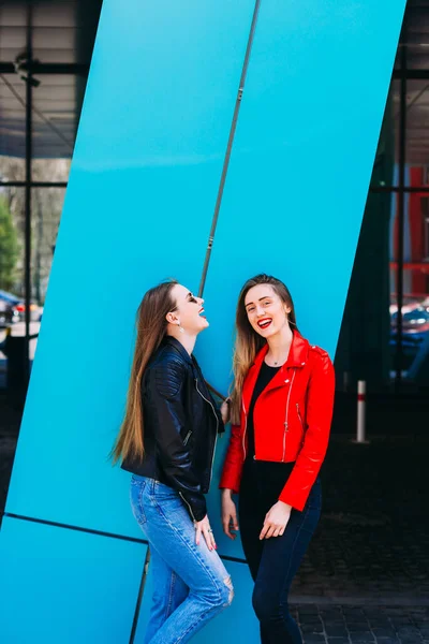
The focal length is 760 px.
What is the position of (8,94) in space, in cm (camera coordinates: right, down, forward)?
(-417, -458, 1543)

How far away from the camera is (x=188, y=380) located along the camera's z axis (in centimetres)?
300

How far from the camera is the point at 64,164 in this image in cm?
1634

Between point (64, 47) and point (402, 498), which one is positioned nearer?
point (402, 498)

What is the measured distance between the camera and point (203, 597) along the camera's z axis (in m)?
3.01

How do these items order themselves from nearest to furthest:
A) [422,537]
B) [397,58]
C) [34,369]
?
1. [34,369]
2. [422,537]
3. [397,58]

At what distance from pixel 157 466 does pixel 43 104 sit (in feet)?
45.5

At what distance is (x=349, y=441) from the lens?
10555mm

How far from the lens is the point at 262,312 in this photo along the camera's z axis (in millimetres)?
3117

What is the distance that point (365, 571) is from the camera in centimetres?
561

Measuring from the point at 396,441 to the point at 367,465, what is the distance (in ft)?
5.61

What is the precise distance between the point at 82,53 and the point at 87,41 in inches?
31.8

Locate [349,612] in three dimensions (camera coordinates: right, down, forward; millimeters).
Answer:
(852, 1836, 4840)

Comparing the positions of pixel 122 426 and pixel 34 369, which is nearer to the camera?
pixel 122 426

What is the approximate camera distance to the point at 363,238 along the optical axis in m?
15.5

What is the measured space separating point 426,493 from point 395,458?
163 cm

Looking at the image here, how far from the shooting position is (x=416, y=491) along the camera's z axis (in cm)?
784

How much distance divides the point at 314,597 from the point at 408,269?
37.5 ft

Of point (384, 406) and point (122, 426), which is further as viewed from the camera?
point (384, 406)

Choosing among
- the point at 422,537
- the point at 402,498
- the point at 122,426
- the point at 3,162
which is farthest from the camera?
the point at 3,162

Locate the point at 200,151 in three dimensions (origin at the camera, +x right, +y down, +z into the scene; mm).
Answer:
(-70, -826, 3715)

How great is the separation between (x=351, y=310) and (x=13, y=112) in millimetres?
8100

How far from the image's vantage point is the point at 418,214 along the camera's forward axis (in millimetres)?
15523
